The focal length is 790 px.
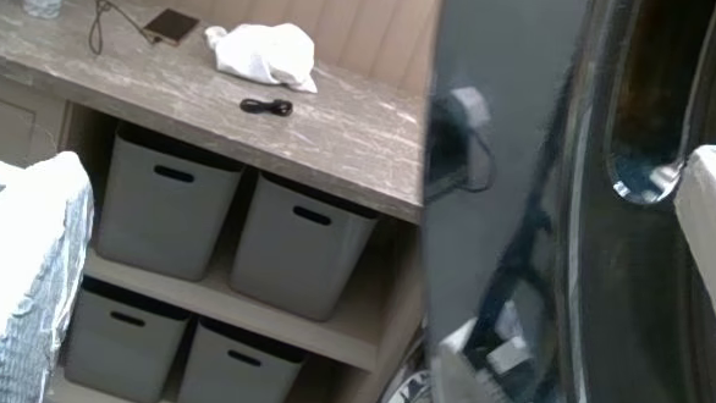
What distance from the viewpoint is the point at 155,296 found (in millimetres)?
1608

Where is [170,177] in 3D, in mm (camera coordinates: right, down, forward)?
(-361, -45, 1503)

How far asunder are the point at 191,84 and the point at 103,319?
585 mm

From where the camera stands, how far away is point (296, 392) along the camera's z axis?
2.07 meters

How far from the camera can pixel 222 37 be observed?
1.59 meters

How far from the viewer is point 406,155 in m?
1.57

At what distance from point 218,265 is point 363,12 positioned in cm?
64.0

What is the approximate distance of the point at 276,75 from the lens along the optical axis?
1.59 m

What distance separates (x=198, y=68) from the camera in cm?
152.8

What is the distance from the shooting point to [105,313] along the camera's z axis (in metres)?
1.70

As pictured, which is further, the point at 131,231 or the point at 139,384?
the point at 139,384

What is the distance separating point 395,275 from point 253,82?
0.53 m

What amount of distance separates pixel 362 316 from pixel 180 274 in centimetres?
41.5

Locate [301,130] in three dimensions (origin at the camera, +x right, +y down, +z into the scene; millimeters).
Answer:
(-110, -134, 1489)

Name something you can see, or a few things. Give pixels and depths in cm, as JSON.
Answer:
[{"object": "white cloth", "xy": [266, 54], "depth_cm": 158.0}, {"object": "counter", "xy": [220, 93], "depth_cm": 148.7}]

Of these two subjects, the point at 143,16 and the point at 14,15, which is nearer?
the point at 14,15

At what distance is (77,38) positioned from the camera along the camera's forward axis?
1.44 metres

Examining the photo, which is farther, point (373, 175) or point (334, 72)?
point (334, 72)
